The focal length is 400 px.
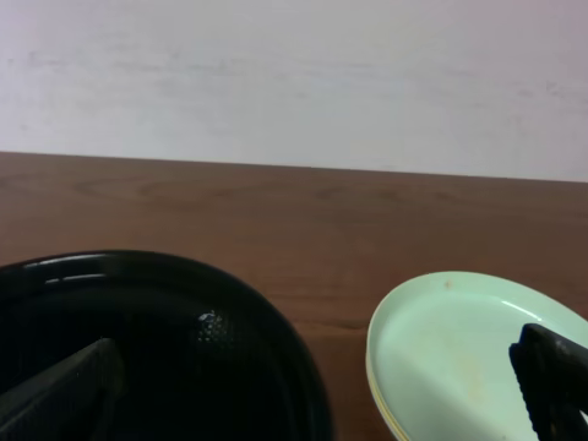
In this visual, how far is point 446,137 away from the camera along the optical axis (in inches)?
23.03

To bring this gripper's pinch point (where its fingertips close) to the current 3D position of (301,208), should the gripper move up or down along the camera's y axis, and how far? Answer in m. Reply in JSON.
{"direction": "up", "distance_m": 0.049}

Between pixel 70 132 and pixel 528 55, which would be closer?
pixel 528 55

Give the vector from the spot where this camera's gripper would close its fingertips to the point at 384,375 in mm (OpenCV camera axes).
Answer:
(61, 75, 184)

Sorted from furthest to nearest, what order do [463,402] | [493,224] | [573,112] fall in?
[573,112] → [493,224] → [463,402]

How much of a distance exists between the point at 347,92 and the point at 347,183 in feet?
0.419

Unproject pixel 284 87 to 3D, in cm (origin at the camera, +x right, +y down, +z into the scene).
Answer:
(-1.2, -18.6, 55.5)

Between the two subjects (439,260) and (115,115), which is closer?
(439,260)

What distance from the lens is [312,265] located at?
15.99 inches

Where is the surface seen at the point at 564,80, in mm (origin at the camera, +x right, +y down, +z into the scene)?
(376, -195, 535)

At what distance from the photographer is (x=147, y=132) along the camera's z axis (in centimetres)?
60.6

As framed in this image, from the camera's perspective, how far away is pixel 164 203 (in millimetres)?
508

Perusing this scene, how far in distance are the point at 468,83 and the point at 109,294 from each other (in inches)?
20.31

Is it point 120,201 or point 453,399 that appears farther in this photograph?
point 120,201

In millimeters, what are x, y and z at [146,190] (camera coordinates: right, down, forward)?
(-196, -40, 536)

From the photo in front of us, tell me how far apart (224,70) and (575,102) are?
49.9 cm

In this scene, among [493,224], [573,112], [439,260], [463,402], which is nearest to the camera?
[463,402]

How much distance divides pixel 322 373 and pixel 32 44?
58.0 centimetres

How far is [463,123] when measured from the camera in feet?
1.879

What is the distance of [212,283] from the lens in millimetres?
352

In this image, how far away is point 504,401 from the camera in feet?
0.889

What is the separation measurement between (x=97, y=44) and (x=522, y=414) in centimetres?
62.8

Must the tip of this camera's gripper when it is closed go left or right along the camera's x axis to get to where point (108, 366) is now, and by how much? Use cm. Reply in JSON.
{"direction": "left", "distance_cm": 4.6}

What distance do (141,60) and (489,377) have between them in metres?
0.555

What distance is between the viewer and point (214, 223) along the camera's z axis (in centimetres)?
47.0

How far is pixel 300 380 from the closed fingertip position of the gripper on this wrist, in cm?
19.3

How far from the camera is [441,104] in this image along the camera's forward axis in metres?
0.560
